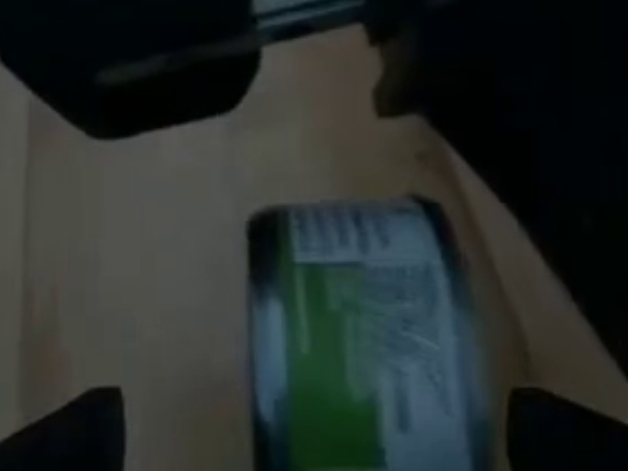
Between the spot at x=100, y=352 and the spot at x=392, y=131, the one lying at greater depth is the spot at x=392, y=131.
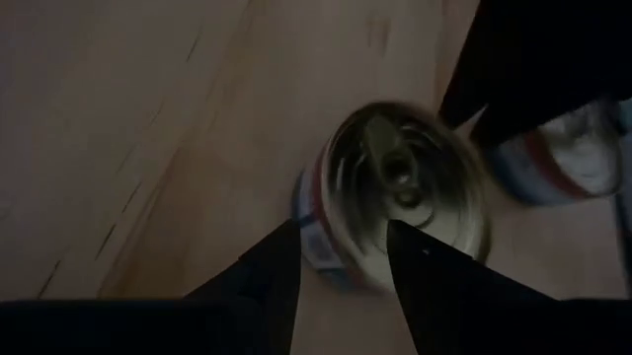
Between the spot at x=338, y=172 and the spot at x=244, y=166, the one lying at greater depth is the spot at x=244, y=166.
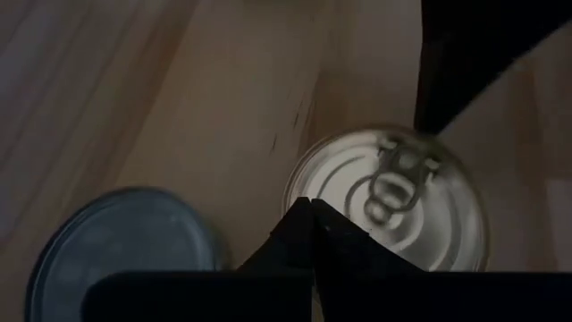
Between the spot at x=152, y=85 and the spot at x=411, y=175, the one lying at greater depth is the spot at x=152, y=85.
